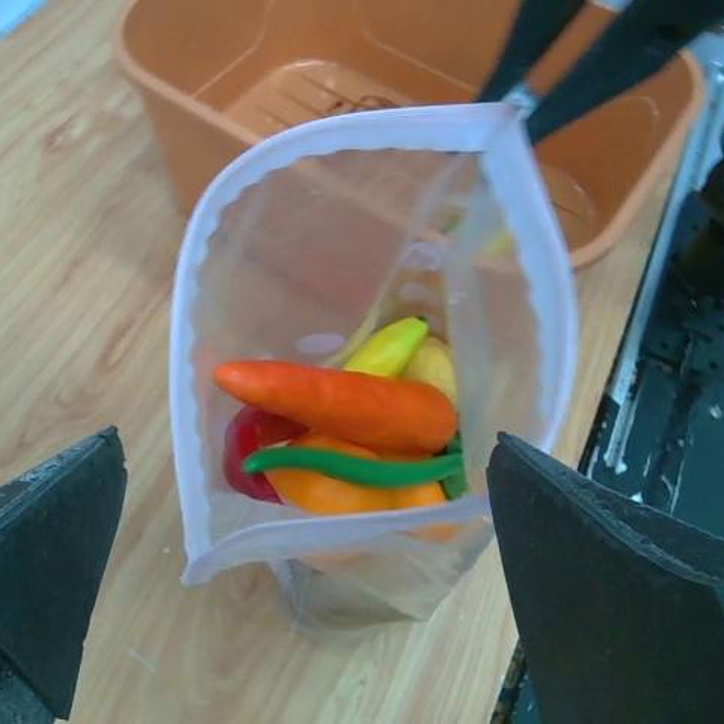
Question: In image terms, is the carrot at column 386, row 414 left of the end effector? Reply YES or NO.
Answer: NO

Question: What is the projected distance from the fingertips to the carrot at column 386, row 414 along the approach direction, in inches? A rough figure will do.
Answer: 3in

